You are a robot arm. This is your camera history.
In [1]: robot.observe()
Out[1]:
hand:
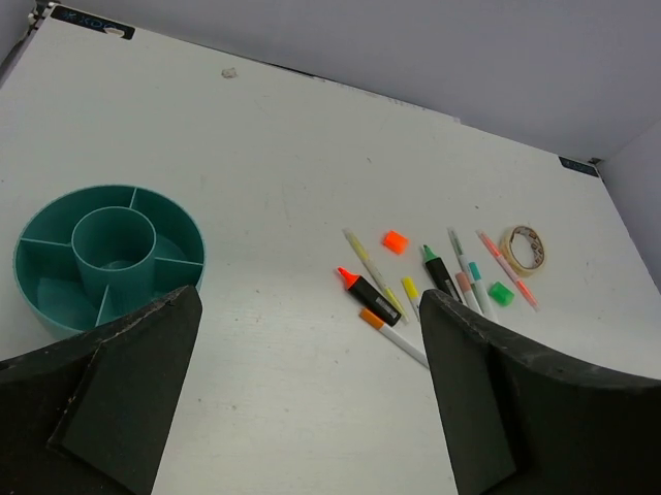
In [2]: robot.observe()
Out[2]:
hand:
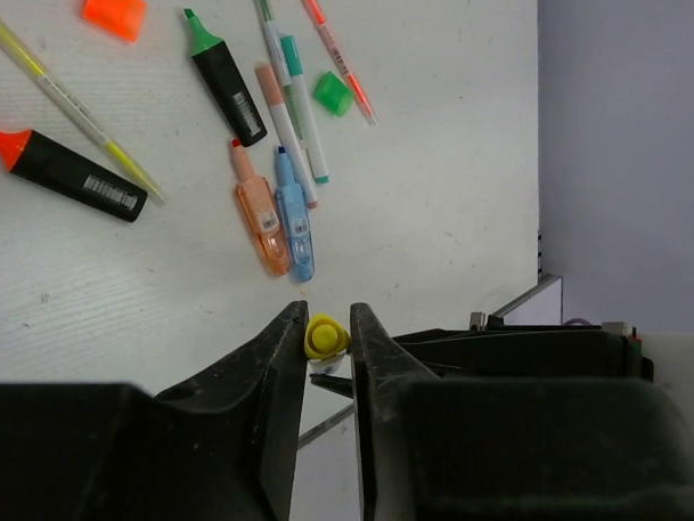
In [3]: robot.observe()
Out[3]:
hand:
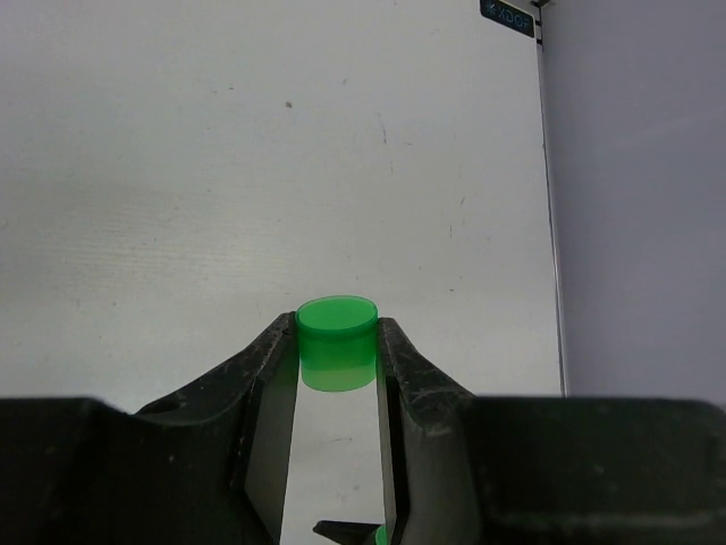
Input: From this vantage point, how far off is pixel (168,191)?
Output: 36.7 cm
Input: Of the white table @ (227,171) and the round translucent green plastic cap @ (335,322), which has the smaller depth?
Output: the round translucent green plastic cap
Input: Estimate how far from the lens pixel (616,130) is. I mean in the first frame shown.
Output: 88.4 cm
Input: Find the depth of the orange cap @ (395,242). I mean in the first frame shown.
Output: 57.7 cm
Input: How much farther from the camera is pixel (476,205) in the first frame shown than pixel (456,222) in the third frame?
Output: 16.8 cm
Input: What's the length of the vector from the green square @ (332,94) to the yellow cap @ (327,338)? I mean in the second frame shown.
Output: 30.8 cm
